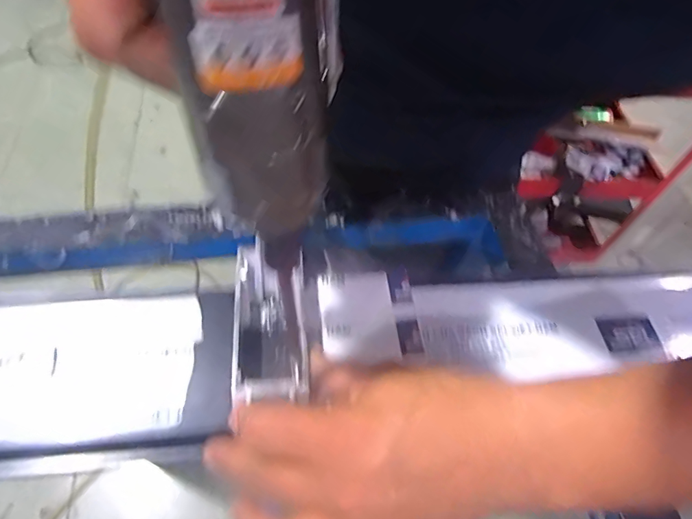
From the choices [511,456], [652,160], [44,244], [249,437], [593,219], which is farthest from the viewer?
[593,219]

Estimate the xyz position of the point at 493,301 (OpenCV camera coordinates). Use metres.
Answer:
(0.112, 0.032, 0.336)

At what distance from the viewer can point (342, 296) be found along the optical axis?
1.065ft

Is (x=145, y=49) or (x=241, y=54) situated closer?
(x=241, y=54)

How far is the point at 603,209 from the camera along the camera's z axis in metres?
1.430

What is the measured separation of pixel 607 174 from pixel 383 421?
1.141 meters

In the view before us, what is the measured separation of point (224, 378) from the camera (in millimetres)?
283

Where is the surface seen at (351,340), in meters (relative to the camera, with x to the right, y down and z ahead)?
(0.004, 0.056, 0.308)

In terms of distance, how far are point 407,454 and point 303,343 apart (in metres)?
0.126

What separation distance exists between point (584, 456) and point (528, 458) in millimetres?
23

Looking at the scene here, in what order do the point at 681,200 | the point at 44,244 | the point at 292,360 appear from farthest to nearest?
the point at 681,200
the point at 44,244
the point at 292,360

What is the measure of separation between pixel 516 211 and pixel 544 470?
12.40 inches

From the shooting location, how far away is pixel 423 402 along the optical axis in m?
0.208

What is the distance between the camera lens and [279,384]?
262 mm

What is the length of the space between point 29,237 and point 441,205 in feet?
1.265

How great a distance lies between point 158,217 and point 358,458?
12.52 inches

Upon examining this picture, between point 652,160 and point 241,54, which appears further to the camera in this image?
point 652,160

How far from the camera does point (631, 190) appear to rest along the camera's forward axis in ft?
3.730

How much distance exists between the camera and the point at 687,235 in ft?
5.271

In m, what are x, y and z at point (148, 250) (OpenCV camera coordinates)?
(-0.181, -0.009, 0.407)

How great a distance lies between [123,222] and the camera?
1.353 ft

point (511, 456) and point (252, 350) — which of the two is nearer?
point (511, 456)

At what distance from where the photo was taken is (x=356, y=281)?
13.09 inches
